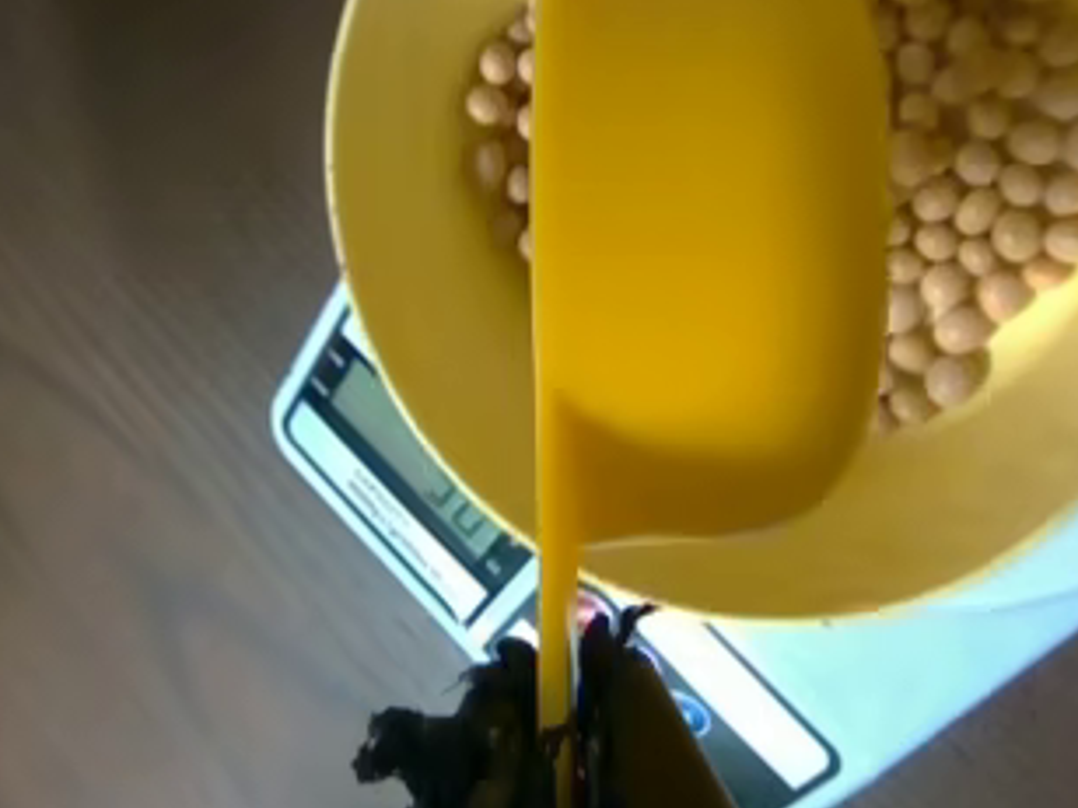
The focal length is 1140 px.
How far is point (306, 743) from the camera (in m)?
0.326
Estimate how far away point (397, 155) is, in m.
0.177
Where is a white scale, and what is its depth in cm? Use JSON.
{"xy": [810, 701], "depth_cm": 22.3}
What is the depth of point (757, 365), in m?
0.098
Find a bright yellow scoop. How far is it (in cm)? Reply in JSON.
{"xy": [708, 71], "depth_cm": 9.8}
